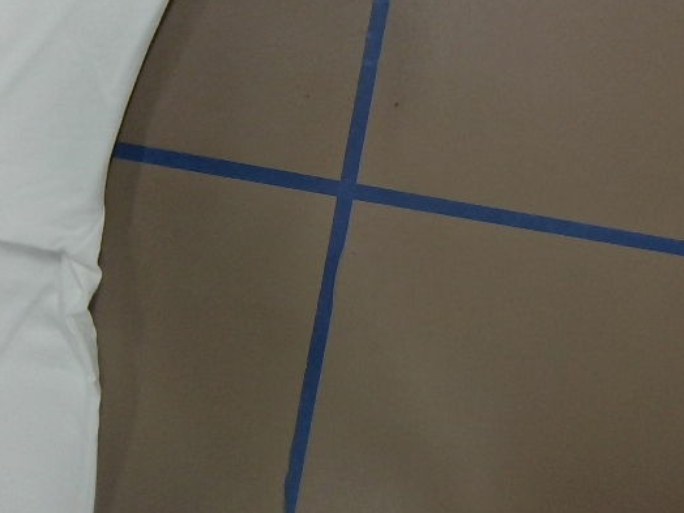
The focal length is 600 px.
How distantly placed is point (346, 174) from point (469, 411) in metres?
0.17

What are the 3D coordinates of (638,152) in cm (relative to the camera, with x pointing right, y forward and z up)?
(18.7, 37.1, 6.6)

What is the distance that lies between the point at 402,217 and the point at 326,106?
0.08 m

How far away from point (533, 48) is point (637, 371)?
0.22 metres

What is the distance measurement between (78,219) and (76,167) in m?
0.03

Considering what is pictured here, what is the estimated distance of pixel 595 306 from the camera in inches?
15.02

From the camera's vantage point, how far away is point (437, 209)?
37.0 centimetres

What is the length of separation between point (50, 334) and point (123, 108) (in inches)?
5.48

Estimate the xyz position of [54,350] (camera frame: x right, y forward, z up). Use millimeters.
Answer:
(-170, 367, -55)

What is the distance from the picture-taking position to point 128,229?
36.5 cm

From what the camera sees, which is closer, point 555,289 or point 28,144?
point 28,144

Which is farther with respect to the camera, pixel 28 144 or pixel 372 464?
pixel 372 464

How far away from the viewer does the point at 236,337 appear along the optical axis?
14.78 inches

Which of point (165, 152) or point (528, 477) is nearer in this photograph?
point (165, 152)

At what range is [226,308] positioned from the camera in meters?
0.37

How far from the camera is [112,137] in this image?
1.152ft

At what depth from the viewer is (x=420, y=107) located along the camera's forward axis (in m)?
0.36

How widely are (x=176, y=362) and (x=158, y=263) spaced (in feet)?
0.20

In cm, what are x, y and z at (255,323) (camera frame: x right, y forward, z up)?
(-5.3, 37.5, -4.1)

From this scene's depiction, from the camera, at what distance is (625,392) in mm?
389

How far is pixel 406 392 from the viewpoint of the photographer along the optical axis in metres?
0.38
